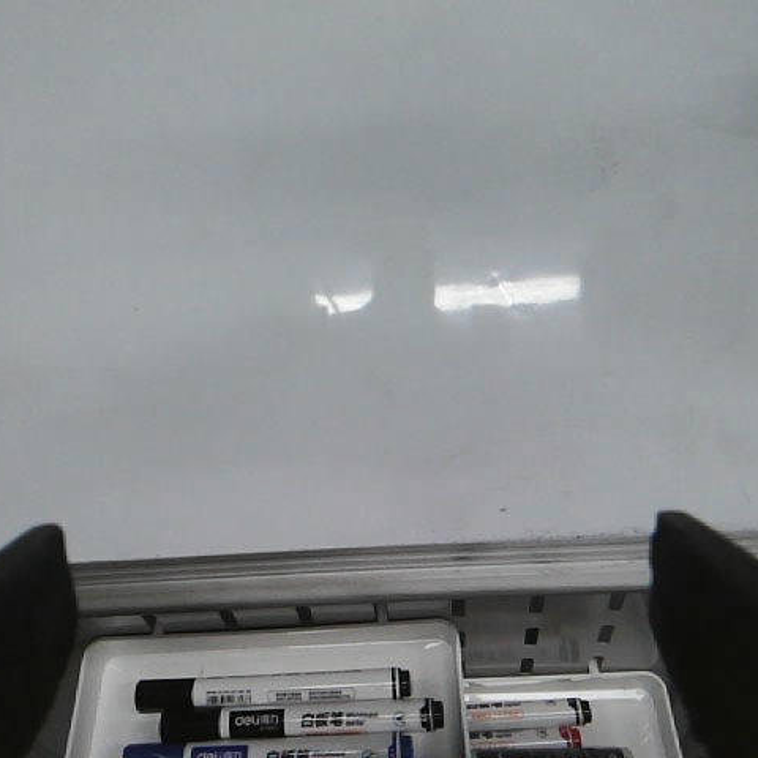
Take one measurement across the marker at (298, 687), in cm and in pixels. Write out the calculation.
Real size ≈ 14.5 cm
Edge pixels: (134, 696), (409, 682)
Size in pixels = √((409 − 134)² + (696 − 682)²) = 275 px
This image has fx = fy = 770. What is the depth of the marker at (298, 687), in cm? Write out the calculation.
Depth = focal length × real size / size in pixels = 770 × 14.5 / 275 = 40.6 cm
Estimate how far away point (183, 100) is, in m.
0.258
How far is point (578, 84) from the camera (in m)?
0.250
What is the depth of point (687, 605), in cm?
10.6
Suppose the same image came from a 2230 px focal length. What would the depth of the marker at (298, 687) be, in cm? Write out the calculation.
Depth = focal length × real size / size in pixels = 2230 × 14.5 / 275 = 117.6 cm
